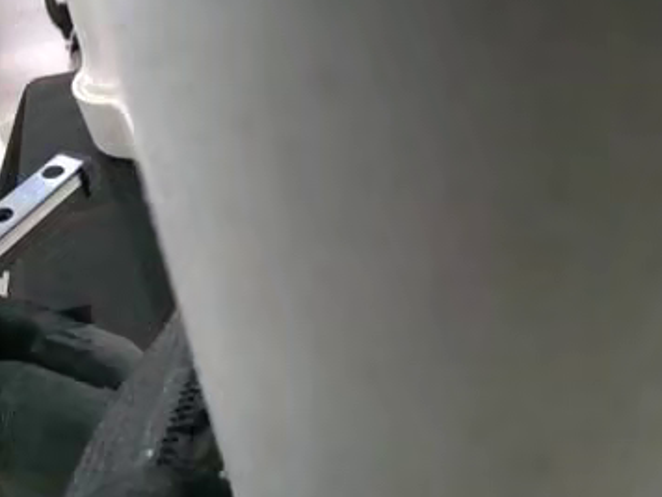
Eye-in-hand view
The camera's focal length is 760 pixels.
(1) Need depth of the spot at pixel (108, 147) from the camera.
A) 17.3 cm B) 37.2 cm
Solution: B) 37.2 cm
(2) Need depth of the spot at pixel (517, 120) from the camera.
A) 4.4 cm B) 2.6 cm
Solution: A) 4.4 cm
(3) Need depth of the spot at pixel (218, 280) from the camera.
A) 5.6 cm B) 9.6 cm C) 16.3 cm D) 27.6 cm
Solution: A) 5.6 cm
(4) Need depth of the spot at pixel (15, 248) from the camera.
A) 19.2 cm B) 40.2 cm
Solution: A) 19.2 cm
